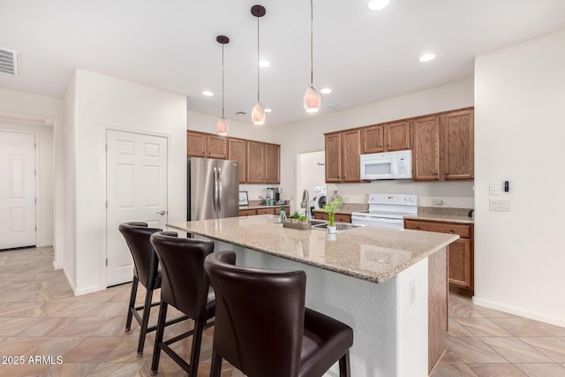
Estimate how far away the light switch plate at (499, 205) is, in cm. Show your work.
Edges: (488, 204), (510, 205)
Actual size ≈ 23.2 cm
Size in pixels = √((510 - 488)² + (205 - 204)²) = 22 px
Focal length ≈ 270 px
Depth = focal length · actual size / size in pixels = 270 · 23.2 / 22 = 284.7 cm
